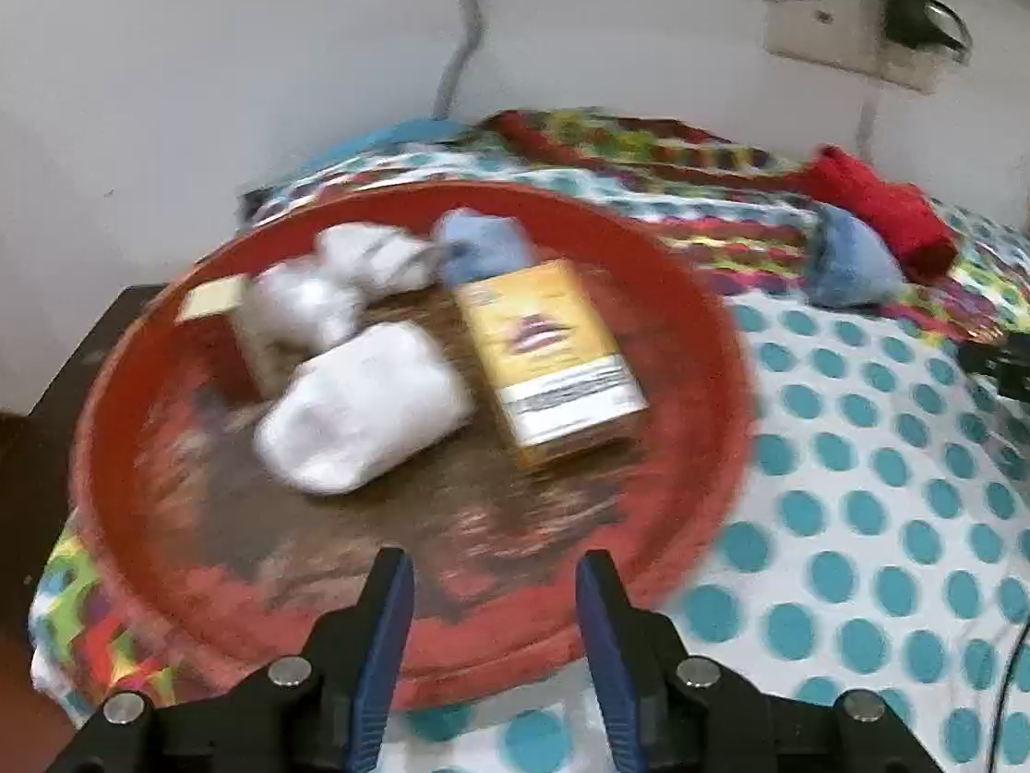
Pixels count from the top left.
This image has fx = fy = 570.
### How wide is the yellow box at 566,392 from the gripper's point of view?
A) 98 millimeters
B) 57 millimeters
C) 20 millimeters
D) 34 millimeters
B

### I'm about to grab the cloth at 381,396. How wide is it?
A) 55 millimeters
B) 25 millimeters
A

### Report the point-to-point distance between the cloth at 381,396 and the yellow box at 566,392.
A) 74 millimeters
B) 11 millimeters
C) 21 millimeters
D) 39 millimeters
A

